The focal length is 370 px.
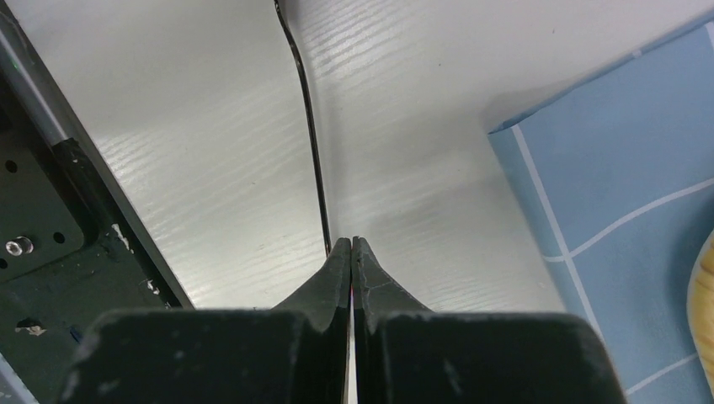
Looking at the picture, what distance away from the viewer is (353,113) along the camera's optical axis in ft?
0.534

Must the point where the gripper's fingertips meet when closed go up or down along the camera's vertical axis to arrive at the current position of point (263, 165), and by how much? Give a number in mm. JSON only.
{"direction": "up", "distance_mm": 35}

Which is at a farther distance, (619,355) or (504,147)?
(619,355)

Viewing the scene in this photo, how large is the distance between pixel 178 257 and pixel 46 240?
2.60 inches

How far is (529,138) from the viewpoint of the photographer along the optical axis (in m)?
0.146

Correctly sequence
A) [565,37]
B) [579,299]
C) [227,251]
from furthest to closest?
[227,251]
[579,299]
[565,37]

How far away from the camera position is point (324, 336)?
45 millimetres

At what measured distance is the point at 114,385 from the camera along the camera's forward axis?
3.1 cm

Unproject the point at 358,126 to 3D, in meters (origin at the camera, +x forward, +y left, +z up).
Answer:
(0.164, -0.001, 0.034)

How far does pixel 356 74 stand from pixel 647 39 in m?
0.116

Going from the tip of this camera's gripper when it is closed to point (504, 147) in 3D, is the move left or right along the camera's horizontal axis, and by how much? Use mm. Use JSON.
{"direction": "right", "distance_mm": 63}

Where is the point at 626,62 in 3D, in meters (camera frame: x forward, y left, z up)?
(0.144, -0.109, 0.056)

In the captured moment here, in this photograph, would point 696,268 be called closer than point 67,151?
Yes

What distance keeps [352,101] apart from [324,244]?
70 mm

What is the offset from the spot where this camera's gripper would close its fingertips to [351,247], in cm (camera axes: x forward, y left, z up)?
(-1.9, 0.0, 0.1)

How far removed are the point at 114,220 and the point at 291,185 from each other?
98 mm

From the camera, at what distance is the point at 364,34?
0.501 ft

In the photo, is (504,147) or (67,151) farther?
(67,151)

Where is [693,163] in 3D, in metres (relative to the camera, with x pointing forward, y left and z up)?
(0.151, -0.141, 0.017)

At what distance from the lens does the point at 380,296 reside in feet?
0.281

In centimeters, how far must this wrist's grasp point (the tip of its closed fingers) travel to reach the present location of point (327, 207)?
3.3

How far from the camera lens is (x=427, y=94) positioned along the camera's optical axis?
0.516ft

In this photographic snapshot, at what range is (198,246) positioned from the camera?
0.625 feet

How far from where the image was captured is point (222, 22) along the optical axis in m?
0.157

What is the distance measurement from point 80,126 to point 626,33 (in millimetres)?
248

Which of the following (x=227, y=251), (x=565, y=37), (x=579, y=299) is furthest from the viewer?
(x=227, y=251)

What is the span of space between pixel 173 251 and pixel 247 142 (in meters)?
0.074
